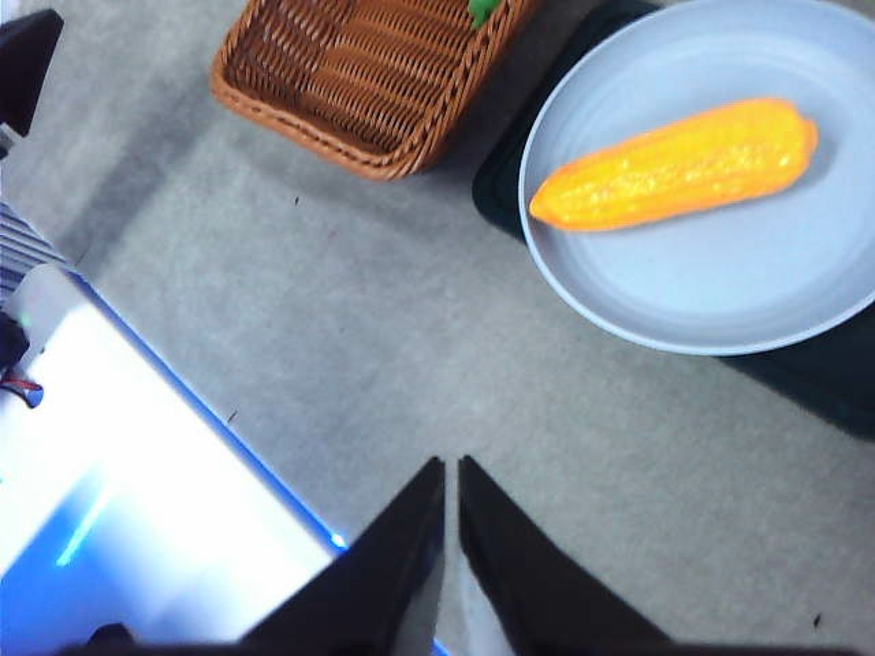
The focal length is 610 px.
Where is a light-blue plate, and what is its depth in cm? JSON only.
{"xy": [710, 294], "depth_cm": 31.8}
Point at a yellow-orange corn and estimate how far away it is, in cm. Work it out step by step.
Pixel: (676, 164)
Edge pixels: (663, 128), (684, 214)
Size in the image = √((684 − 663)² + (214 − 128)²) = 89 px
Actual size ≈ 4.4 cm
Depth = focal length × actual size / size in the image = 610 × 4.4 / 89 = 30.2 cm
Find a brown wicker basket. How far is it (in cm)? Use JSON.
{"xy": [369, 69], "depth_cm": 44.6}
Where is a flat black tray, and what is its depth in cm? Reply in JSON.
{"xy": [819, 369], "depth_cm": 29.4}
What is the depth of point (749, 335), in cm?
29.6
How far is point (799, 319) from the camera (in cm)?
29.0
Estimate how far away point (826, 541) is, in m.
0.28
